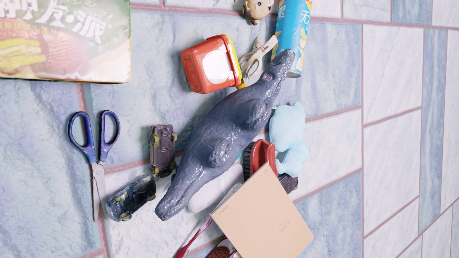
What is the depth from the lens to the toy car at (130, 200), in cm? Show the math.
Edges: (109, 216), (153, 179)
Physical size parallel to the image plane ≈ 9.0 cm
Size in pixels = sqrt((153 - 109)^2 + (216 - 179)^2) = 57 px
Focal length ≈ 330 px
Depth = focal length * physical size / size in pixels = 330 * 9.0 / 57 = 52.1 cm
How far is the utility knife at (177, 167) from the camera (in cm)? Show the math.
Edges: (171, 175), (241, 156)
Physical size parallel to the image plane ≈ 13.3 cm
Size in pixels = sqrt((241 - 171)^2 + (175 - 156)^2) = 73 px
Depth = focal length * physical size / size in pixels = 330 * 13.3 / 73 = 60.1 cm
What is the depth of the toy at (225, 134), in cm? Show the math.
Edges: (294, 52), (156, 214)
Physical size parallel to the image plane ≈ 36.5 cm
Size in pixels = sqrt((294 - 156)^2 + (214 - 52)^2) = 213 px
Depth = focal length * physical size / size in pixels = 330 * 36.5 / 213 = 56.5 cm
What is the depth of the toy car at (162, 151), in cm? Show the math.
Edges: (163, 123), (162, 178)
Physical size parallel to the image plane ≈ 8.9 cm
Size in pixels = sqrt((163 - 162)^2 + (178 - 123)^2) = 55 px
Depth = focal length * physical size / size in pixels = 330 * 8.9 / 55 = 53.4 cm
